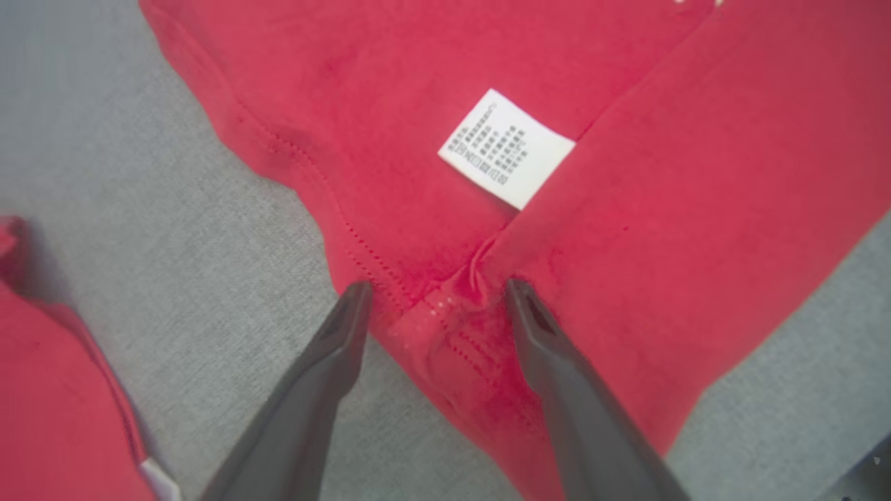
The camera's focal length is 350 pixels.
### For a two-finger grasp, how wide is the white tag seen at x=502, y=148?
Just about 3.4 cm.

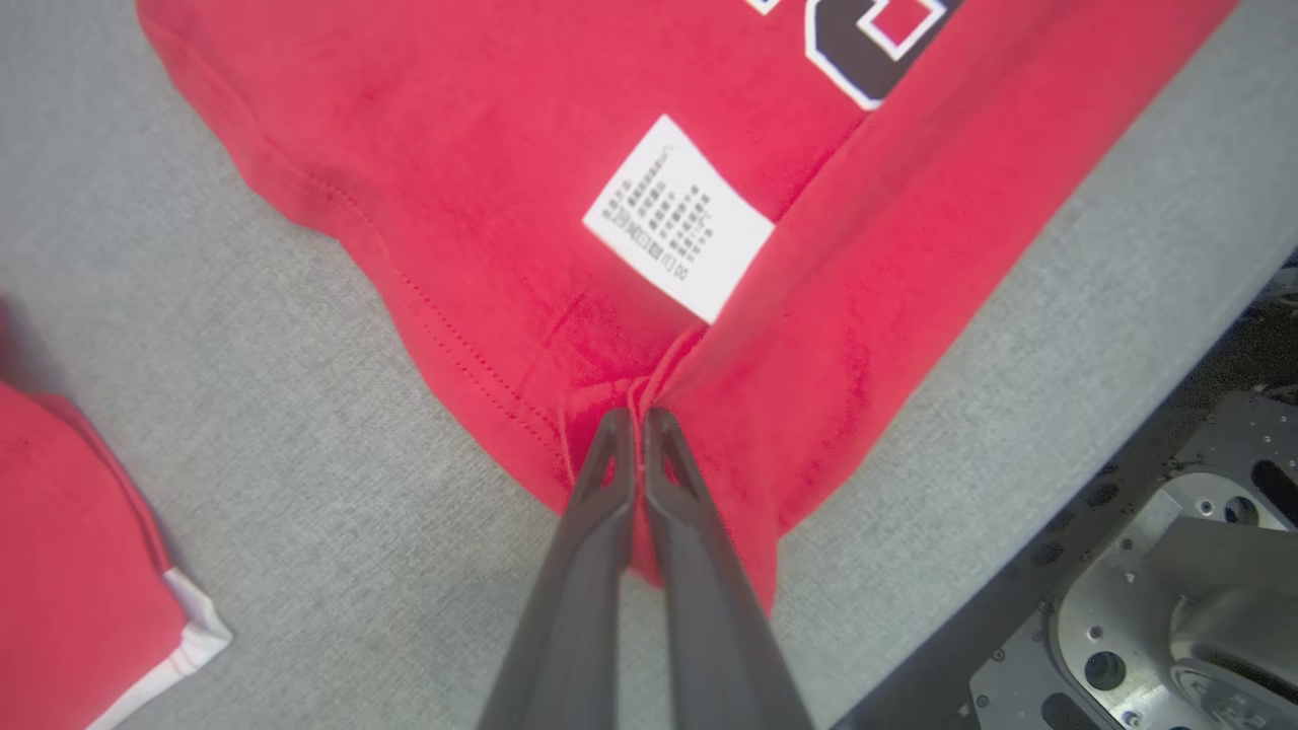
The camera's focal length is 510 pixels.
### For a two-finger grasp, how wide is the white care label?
Just about 4.4 cm.

